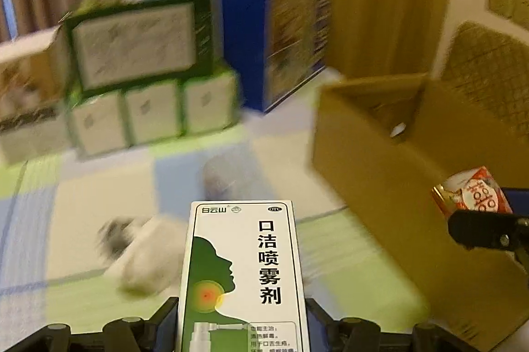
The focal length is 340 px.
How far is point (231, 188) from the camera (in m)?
0.446
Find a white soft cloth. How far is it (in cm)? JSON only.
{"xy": [151, 264], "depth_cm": 30.1}
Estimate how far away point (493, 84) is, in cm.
67.4
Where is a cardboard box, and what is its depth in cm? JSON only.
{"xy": [275, 21], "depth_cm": 46.6}
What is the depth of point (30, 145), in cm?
46.5
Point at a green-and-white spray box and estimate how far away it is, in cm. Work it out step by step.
Position in the image: (242, 343)
Edges: (179, 303), (304, 303)
Apparent size = 304 - 179 = 125 px
Actual size ≈ 5.3 cm
Distance = focal length × actual size / apparent size = 340 × 5.3 / 125 = 14.4 cm
